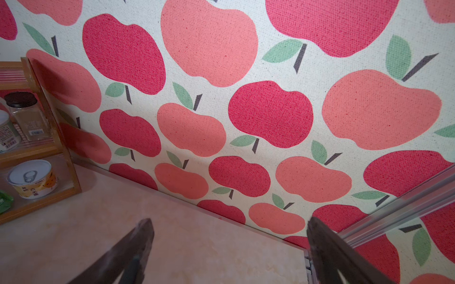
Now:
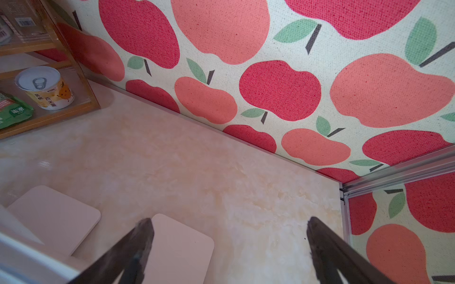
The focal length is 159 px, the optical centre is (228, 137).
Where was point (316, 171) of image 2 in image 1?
[283, 240]
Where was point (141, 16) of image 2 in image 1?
[133, 124]
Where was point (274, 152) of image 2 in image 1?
[243, 223]
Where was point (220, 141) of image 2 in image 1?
[193, 216]
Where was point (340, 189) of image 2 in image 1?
[306, 257]
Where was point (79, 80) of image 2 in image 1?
[66, 166]
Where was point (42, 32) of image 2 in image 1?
[47, 137]
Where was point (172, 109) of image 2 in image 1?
[150, 186]
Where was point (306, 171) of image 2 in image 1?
[273, 241]
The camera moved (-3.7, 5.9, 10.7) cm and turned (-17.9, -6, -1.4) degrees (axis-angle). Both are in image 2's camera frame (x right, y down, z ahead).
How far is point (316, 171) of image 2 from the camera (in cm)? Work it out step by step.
Match in image 1: (283, 240)
Lens distortion: small, but non-square pixels can throw off triangulation
Estimated depth ~ 54.8 cm
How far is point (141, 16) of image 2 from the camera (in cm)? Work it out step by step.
Match in image 1: (133, 124)
Lens distortion: small, but non-square pixels can throw off triangulation
Estimated depth ~ 34.0 cm
